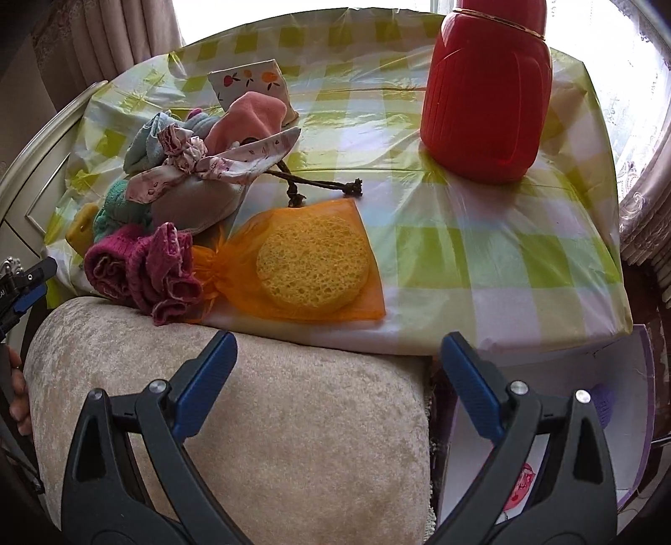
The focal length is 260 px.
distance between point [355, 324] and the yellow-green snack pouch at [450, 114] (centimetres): Not visible
